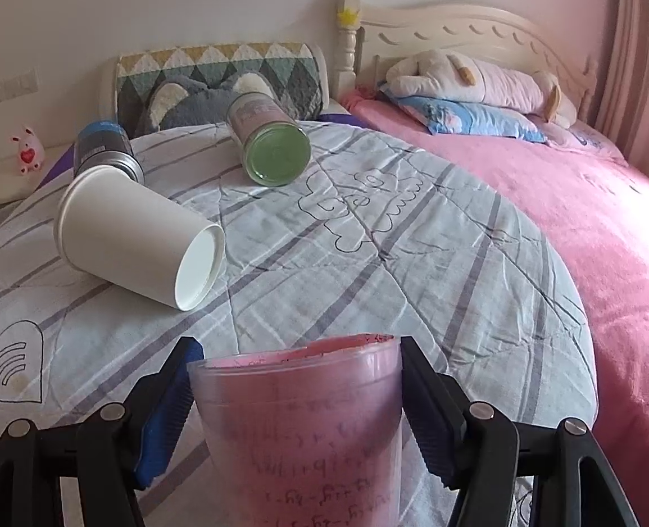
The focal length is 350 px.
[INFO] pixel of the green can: (271, 141)
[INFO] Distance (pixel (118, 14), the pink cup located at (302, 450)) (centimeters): 133.5
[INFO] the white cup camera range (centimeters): 16.1
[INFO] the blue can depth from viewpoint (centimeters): 22.5
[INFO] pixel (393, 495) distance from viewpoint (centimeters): 8.7
